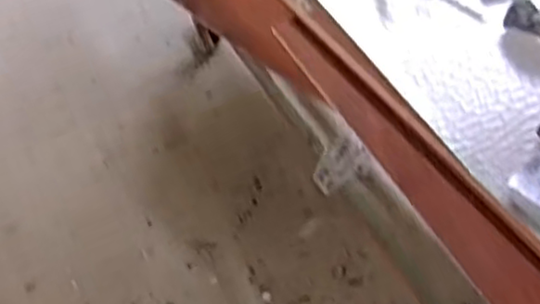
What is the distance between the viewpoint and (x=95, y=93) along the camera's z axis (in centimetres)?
230.8

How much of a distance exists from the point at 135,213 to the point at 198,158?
25.3cm

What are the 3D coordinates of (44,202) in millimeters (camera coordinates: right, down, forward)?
(-660, 151, 2065)

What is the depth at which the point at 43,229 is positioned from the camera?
1996 mm

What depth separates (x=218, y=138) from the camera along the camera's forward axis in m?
2.230

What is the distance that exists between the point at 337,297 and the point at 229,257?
1.020ft

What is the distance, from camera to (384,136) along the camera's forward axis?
1.050 meters

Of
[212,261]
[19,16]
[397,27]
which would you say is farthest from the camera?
[19,16]

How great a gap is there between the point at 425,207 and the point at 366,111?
189 millimetres

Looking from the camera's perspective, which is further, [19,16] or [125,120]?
[19,16]

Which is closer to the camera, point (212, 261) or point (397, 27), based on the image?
point (397, 27)

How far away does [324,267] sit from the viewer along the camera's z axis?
183.1cm

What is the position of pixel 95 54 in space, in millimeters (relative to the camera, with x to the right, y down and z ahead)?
(-573, -317, 2355)

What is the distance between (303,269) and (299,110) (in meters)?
0.419

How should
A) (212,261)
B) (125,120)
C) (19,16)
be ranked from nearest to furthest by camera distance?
1. (212,261)
2. (125,120)
3. (19,16)

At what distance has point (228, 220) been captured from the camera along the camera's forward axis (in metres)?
1.937

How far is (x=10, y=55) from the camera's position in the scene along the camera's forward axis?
96.25 inches

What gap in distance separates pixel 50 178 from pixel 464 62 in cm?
140.2

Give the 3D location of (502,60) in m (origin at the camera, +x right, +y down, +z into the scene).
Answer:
(0.380, -0.148, 1.140)

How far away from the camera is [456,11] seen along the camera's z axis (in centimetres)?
123.2

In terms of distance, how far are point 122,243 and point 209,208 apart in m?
0.255

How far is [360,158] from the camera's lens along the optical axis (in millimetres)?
1130
